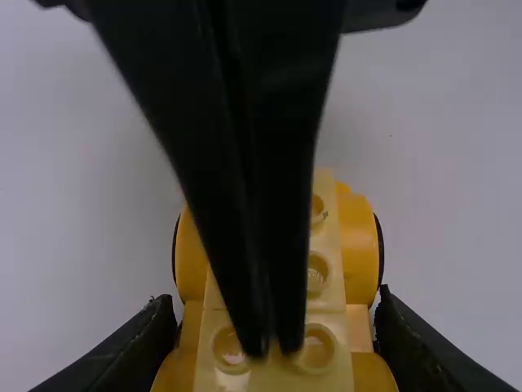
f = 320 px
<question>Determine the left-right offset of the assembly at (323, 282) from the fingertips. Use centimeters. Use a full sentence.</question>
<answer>In the left-right direction, the assembly at (323, 282) is displaced from the claw by 1.2 cm right.</answer>
